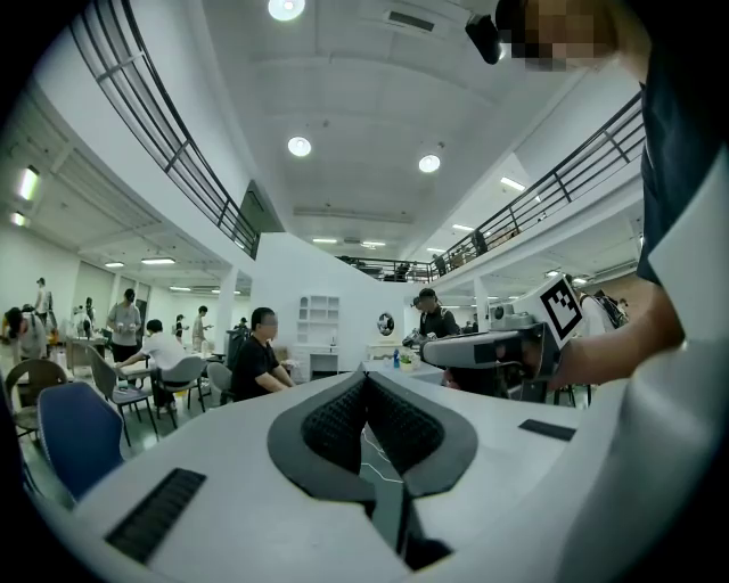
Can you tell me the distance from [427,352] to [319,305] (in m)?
4.366

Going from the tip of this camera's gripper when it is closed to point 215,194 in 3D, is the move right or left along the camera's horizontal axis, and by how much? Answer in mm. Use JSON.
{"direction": "left", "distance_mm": 3016}

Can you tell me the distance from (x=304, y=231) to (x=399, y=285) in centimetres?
600.7

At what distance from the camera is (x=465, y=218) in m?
6.642

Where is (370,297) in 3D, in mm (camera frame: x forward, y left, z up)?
(4848, -168, -245)

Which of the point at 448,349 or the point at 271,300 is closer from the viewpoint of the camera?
the point at 448,349

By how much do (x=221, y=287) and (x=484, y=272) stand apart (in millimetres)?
6574

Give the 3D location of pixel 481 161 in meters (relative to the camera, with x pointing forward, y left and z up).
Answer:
(3.918, -3.523, 3.886)

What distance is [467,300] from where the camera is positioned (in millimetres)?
6930

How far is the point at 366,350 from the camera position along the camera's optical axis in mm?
4370

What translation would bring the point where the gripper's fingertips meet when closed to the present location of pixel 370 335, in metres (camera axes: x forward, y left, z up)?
(4.416, -0.151, -1.189)

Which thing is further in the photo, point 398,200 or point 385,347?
point 398,200

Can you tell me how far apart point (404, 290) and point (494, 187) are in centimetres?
503.9

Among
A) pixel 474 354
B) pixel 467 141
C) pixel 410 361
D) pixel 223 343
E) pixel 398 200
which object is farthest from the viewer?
pixel 398 200

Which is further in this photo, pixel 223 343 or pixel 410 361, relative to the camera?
pixel 223 343

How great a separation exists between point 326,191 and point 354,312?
479.2 centimetres

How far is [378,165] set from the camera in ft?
16.250

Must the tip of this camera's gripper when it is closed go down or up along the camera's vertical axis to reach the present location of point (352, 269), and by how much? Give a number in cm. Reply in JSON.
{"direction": "up", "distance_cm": 62.8}

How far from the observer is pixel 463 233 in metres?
7.869

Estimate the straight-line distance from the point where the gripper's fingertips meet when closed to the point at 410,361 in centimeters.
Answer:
171.5

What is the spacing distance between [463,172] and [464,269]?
332.1cm

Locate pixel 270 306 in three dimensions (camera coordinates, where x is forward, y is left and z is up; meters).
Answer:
(4.216, 2.488, -0.470)

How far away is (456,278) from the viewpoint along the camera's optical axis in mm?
5278

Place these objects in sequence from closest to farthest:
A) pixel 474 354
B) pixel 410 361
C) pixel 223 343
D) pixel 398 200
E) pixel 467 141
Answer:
pixel 474 354 → pixel 410 361 → pixel 223 343 → pixel 467 141 → pixel 398 200

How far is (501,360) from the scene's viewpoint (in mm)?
140

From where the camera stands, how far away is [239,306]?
6.158 meters

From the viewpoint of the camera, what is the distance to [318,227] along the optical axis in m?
8.189
